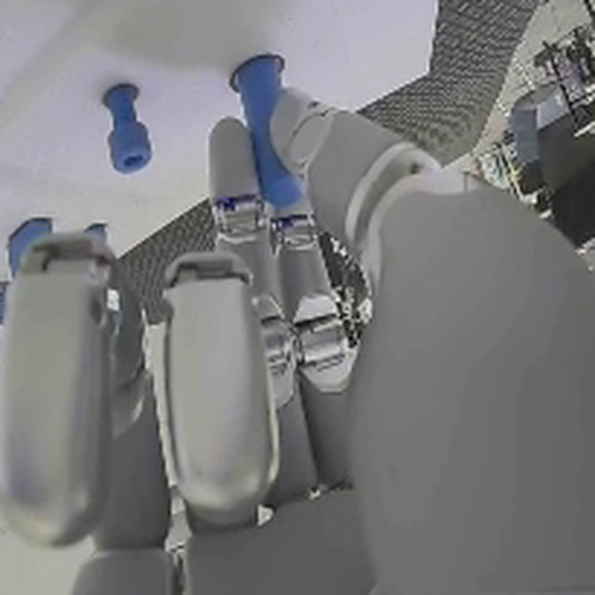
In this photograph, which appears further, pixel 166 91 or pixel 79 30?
pixel 166 91

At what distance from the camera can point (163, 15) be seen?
97 millimetres

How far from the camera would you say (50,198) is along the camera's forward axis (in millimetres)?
152

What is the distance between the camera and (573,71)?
5.370ft

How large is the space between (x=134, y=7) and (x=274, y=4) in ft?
0.150

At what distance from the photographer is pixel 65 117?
114 millimetres

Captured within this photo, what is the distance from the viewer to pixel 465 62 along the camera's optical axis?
8.99 inches

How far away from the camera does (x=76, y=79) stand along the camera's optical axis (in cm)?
10.2

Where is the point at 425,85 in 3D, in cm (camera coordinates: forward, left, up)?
(24.1, -8.5, 11.8)

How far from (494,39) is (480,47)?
1.1 centimetres

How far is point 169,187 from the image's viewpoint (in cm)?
20.7

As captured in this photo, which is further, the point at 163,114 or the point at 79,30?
the point at 163,114

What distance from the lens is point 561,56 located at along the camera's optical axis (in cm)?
163.8

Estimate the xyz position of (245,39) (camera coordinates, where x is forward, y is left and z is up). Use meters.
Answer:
(0.122, 0.020, 0.070)

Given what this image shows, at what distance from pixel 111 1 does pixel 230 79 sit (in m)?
0.061

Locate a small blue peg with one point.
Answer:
(262, 129)

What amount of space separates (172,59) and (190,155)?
0.235ft
